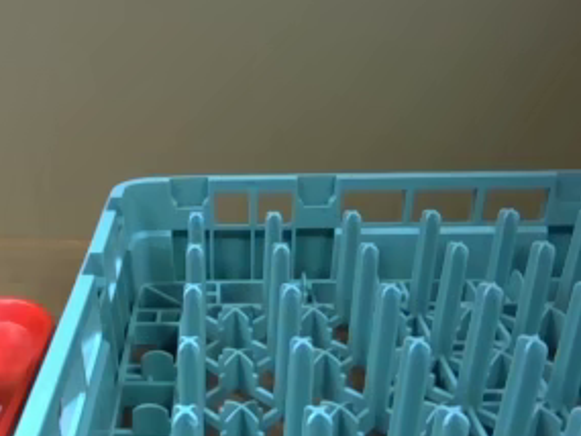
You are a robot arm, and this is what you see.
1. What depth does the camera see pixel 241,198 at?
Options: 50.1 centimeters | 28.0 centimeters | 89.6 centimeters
50.1 centimeters
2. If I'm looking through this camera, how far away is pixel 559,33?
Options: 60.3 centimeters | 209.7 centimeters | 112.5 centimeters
60.3 centimeters
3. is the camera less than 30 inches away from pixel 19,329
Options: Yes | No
Yes
